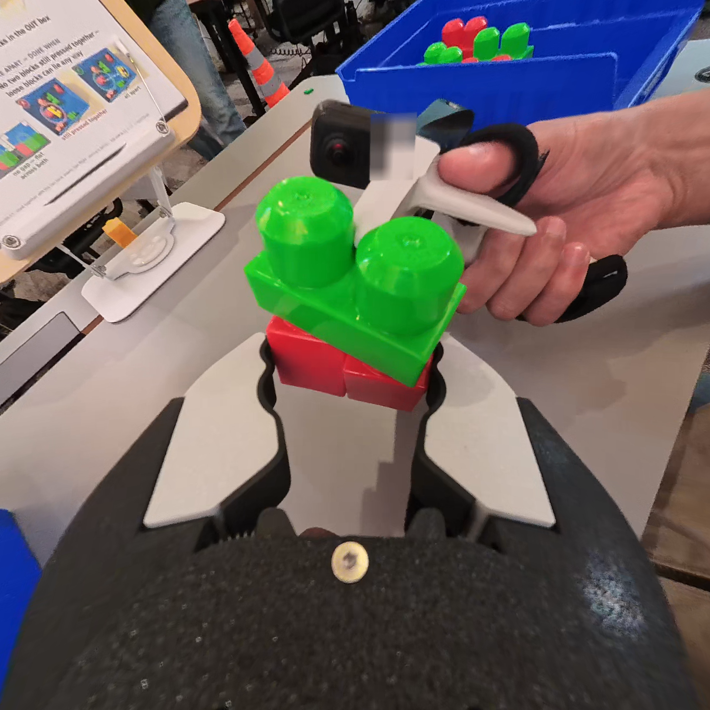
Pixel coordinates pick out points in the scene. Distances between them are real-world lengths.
Q: Can you measure the point at (x=564, y=389) to the point at (x=24, y=104)?
A: 54.2cm.
Q: What's the 3D distance the point at (x=477, y=339) to the point at (x=266, y=281)?
A: 19.9cm.
Q: Say the depth of the point at (x=564, y=389).
A: 20.5cm.
